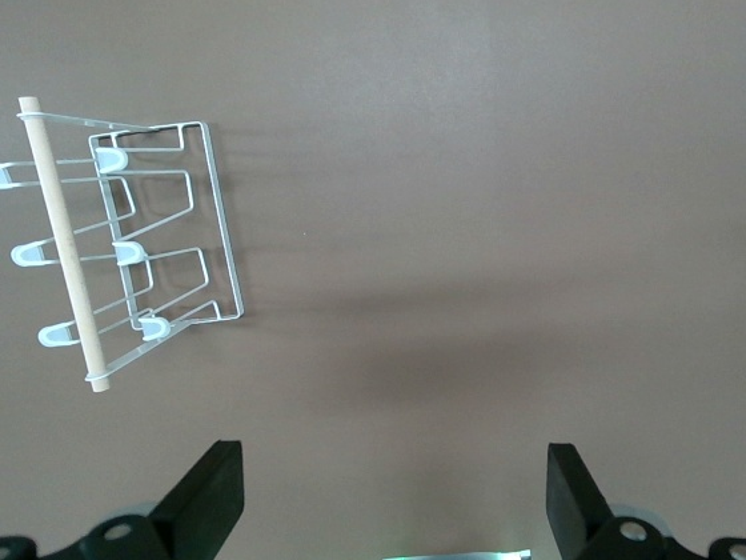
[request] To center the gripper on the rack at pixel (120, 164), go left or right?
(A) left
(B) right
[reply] A
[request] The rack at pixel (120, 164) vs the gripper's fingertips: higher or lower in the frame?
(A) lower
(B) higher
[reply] B
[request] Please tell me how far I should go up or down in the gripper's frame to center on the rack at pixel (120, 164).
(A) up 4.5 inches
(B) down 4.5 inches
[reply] A
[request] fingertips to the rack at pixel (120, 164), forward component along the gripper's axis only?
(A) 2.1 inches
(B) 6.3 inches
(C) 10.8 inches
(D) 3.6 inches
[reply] C
